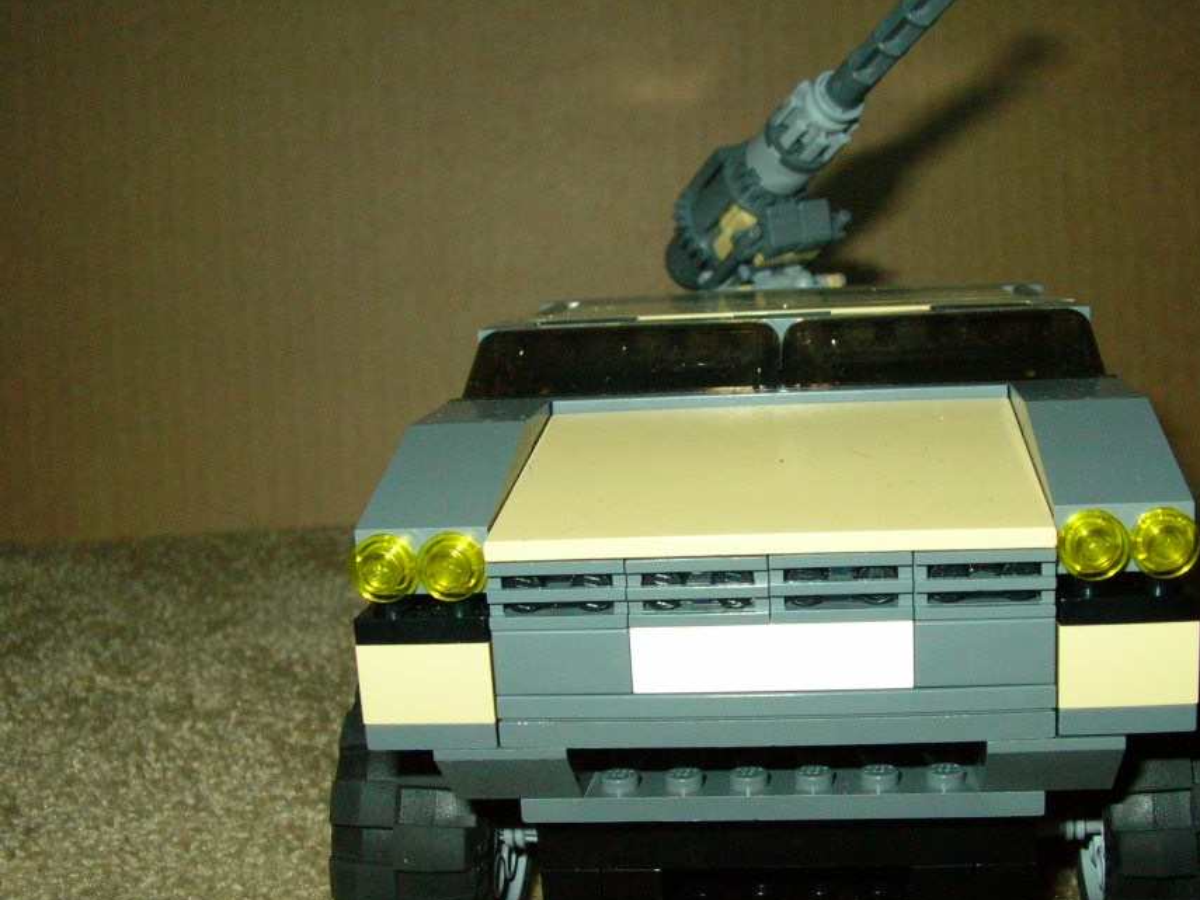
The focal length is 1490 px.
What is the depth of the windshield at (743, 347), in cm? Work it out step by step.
Opposite edges: (469, 367), (1096, 343)
Physical size ≈ 9.5 cm
Apparent size = √((1096 − 469)² + (367 − 343)²) = 627 px
Distance = focal length × physical size ÷ apparent size = 1490 × 9.5 ÷ 627 = 22.6 cm
